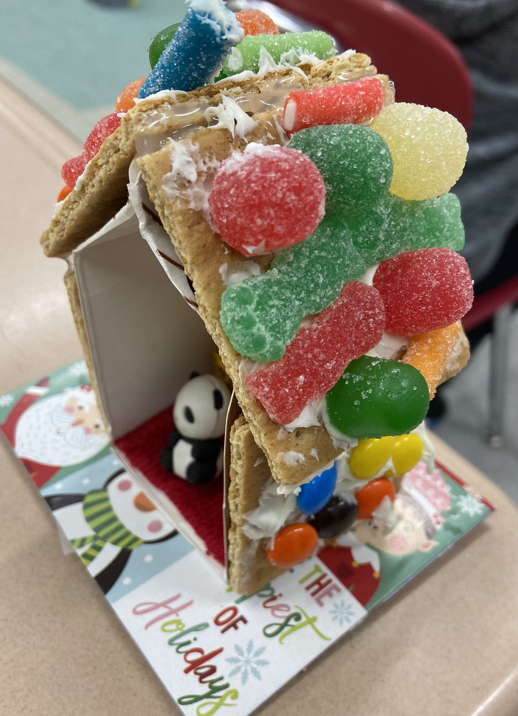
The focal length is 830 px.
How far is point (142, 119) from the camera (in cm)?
15.4
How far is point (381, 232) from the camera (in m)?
0.17
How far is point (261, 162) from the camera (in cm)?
14.5
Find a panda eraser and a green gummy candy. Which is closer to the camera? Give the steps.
Panda eraser: at (197, 429), depth ≈ 22.5 cm
Green gummy candy: at (289, 292), depth ≈ 15.3 cm
Compare the depths: 15.3 < 22.5
Closer: green gummy candy
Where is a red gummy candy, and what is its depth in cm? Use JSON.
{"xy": [321, 352], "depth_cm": 15.6}
